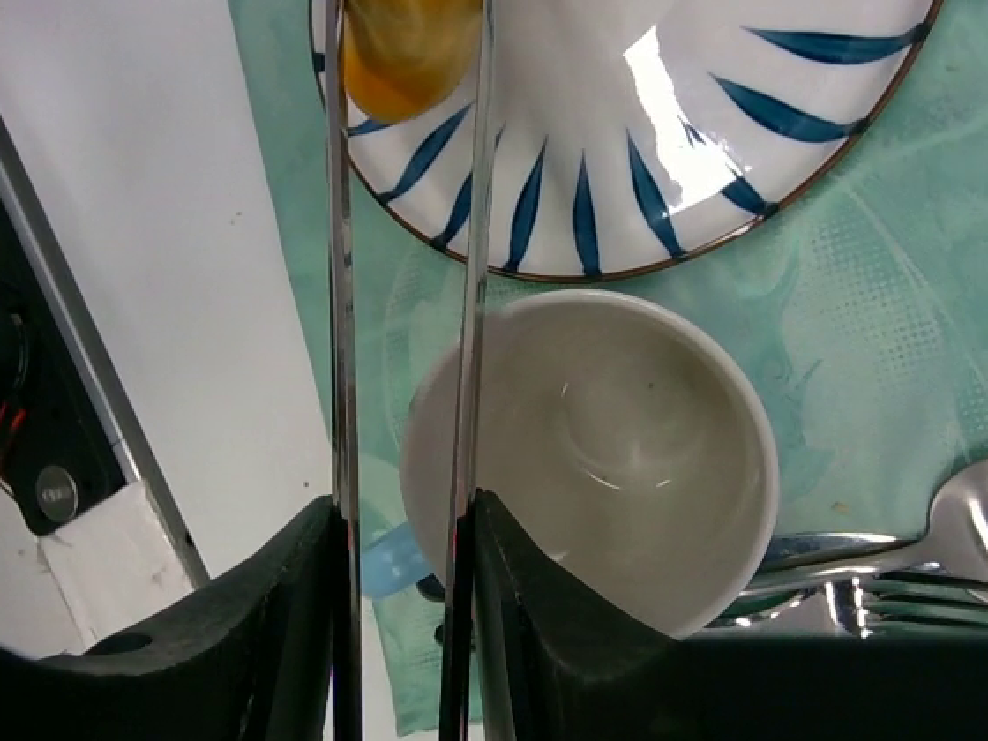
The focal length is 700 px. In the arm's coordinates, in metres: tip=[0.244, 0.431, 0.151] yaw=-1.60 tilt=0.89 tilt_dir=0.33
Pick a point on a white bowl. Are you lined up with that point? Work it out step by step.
White bowl: at (606, 463)
Going straight down, the gripper lands at: (441, 490)
Gap right in the picture ≈ 0.026 m
Gap up in the picture ≈ -0.001 m
Picture right, in the arm's axes = (cos(yaw), sin(yaw)) = (cos(-1.60), sin(-1.60)) = (-0.029, -1.000)
Picture up, in the arm's axes = (-sin(yaw), cos(yaw)) = (1.000, -0.029)
Move = gap right × picture right + gap up × picture up = 0.026 × (-0.029, -1.000) + (-0.001) × (1.000, -0.029) = (-0.002, -0.026) m
Target = tip + move = (0.244, 0.431) + (-0.002, -0.026) = (0.242, 0.405) m
Distance to move = √((-0.002)² + (-0.026)²) = 0.026 m
Lined up (within 0.02 m)? 0.026 ≥ 0.02, so no
